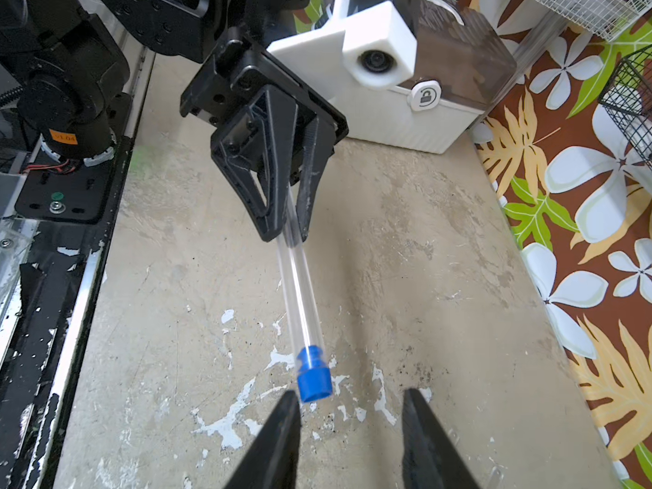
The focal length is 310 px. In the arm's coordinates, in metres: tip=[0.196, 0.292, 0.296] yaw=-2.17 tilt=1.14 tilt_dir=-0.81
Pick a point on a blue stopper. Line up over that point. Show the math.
Blue stopper: pixel (313, 373)
Spot straight below the gripper: (230, 453)
Gap right in the image ≈ -0.001 m
Gap up in the image ≈ 0.017 m
Image right, in the arm's axes = (cos(yaw), sin(yaw)) = (cos(-2.17), sin(-2.17)) = (-0.564, -0.826)
Image up, in the arm's axes = (-sin(yaw), cos(yaw)) = (0.826, -0.564)
Move = gap right × image right + gap up × image up = -0.001 × (-0.564, -0.826) + 0.017 × (0.826, -0.564) = (0.015, -0.009) m
New position = tip + move = (0.196, 0.292) + (0.015, -0.009) = (0.211, 0.283) m
Length of the move = √(0.015² + (-0.009)²) = 0.017 m
Already lined up (within 0.02 m)? 0.017 < 0.02, so yes
